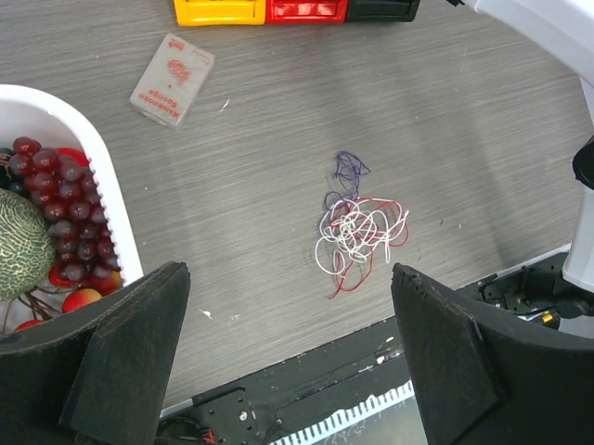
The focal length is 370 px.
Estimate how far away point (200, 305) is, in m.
0.495
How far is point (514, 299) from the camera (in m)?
0.606
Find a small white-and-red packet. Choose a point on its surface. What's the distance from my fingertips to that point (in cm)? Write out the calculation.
Where the fingertips would meet: at (289, 269), depth ≈ 14.9 cm
Small white-and-red packet: at (172, 81), depth ≈ 47.8 cm
Forward = object depth - fingertip depth = 47.8 - 14.9 = 32.9 cm
Right of the fingertips ≈ -16.2 cm
Down from the fingertips ≈ -20.7 cm
Total distance = √(forward² + right² + down²) = √(32.9² + (-16.2)² + (-20.7)²) = 42.1 cm
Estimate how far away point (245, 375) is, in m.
0.505
